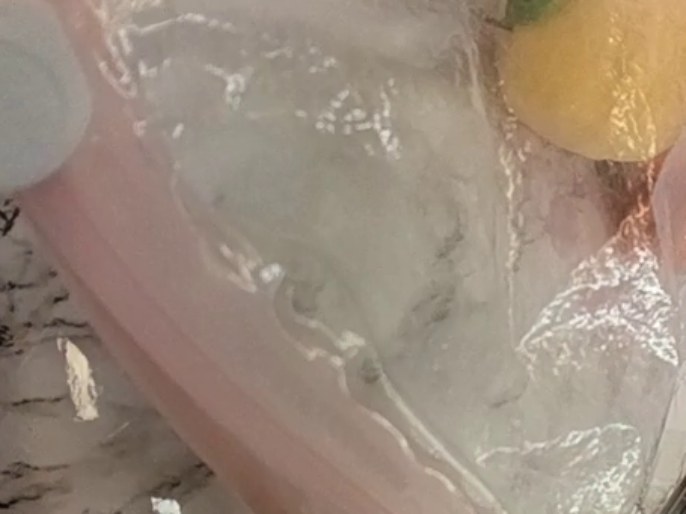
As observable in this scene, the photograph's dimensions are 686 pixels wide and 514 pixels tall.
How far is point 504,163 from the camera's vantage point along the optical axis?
0.170 metres

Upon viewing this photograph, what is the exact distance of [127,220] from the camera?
0.308ft

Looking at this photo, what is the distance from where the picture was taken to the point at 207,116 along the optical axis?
10.5 centimetres

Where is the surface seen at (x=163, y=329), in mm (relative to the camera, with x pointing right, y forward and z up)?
(-36, 97, -14)

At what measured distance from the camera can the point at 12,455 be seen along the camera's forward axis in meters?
0.076

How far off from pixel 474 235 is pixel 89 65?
0.392ft

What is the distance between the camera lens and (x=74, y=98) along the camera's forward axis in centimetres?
8.8

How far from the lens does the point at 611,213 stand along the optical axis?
0.222m

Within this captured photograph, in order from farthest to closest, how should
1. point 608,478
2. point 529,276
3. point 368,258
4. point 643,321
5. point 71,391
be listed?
point 643,321 → point 608,478 → point 529,276 → point 368,258 → point 71,391

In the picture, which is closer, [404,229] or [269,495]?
[269,495]

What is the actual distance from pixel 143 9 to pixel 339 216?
6.8 cm

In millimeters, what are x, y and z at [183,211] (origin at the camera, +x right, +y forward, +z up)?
(-33, 101, 10)

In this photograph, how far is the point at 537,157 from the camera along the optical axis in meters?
0.185

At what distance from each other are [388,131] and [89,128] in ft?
0.257

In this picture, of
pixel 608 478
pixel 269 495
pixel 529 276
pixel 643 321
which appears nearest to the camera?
pixel 269 495

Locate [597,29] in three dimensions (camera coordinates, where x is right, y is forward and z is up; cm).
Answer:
(6.8, 11.8, 6.4)

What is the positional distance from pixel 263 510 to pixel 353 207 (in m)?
0.077

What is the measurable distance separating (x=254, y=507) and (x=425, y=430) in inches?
2.23

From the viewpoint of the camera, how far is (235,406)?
0.344 feet

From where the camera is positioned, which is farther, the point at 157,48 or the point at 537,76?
the point at 537,76

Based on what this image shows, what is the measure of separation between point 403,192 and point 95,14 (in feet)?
0.297

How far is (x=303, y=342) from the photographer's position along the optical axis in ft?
0.383

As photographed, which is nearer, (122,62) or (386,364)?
(122,62)
